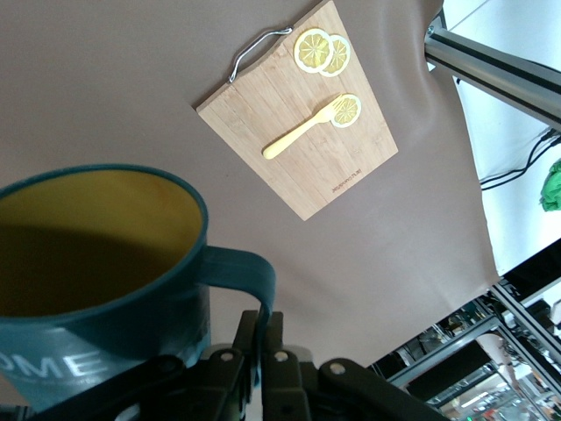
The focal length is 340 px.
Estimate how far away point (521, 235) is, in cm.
121.2
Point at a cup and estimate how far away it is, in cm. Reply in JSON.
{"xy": [110, 267], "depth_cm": 17.0}
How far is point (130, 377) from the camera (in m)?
0.104
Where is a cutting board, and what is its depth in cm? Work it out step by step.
Pixel: (273, 96)
Endpoints: (251, 168), (363, 72)
Size in pixels = sqrt((363 - 251)**2 + (168 - 72)**2) = 148 px
Actual size ~ 23.8 cm
Depth = focal length * actual size / size in pixels = 340 * 23.8 / 148 = 54.7 cm
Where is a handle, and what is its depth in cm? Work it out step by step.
Pixel: (279, 145)
Endpoints: (265, 156), (314, 119)
Size in pixels = sqrt((314 - 265)**2 + (156 - 119)**2) = 61 px
Actual size ~ 10.1 cm
Depth = focal length * actual size / size in pixels = 340 * 10.1 / 61 = 56.3 cm
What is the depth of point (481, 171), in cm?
86.8
